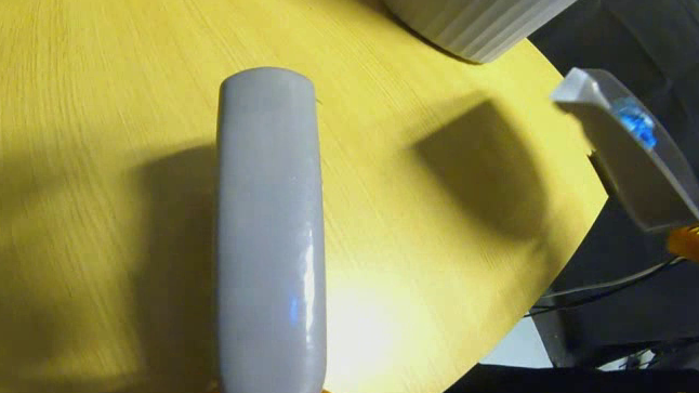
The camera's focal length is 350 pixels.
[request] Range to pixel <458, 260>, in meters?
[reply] ~0.243 meters.
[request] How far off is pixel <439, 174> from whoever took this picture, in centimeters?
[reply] ~27.1 centimeters.
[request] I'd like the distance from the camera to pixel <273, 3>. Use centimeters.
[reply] ~28.5 centimeters.
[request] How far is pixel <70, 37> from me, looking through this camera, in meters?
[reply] ~0.181 meters.
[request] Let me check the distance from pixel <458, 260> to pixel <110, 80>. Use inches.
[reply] ~11.2 inches.
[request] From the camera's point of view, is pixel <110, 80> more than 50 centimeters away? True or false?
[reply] False.
